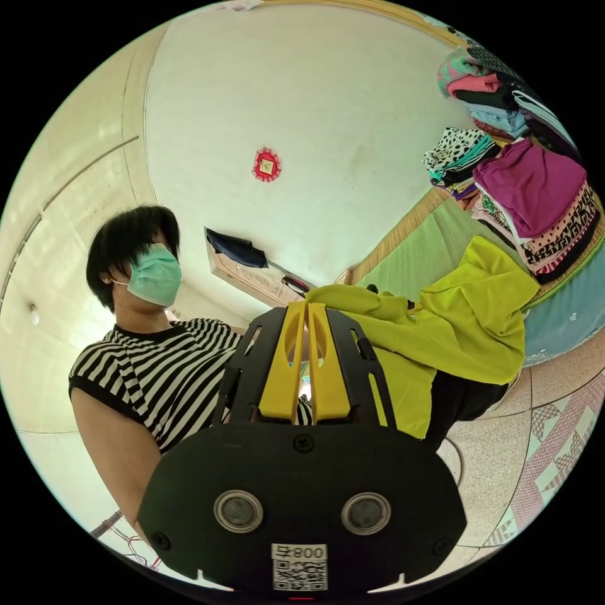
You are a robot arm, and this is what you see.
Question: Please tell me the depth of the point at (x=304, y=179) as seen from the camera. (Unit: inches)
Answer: 51.6 in

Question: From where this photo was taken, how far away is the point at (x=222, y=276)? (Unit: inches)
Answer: 134.3 in

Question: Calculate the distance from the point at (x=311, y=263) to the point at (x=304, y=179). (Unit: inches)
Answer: 40.2 in

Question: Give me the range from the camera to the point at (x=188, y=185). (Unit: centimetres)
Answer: 168.9 cm

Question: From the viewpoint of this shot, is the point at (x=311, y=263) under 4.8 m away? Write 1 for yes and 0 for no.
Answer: 1

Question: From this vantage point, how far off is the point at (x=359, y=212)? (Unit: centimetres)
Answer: 138.4 cm

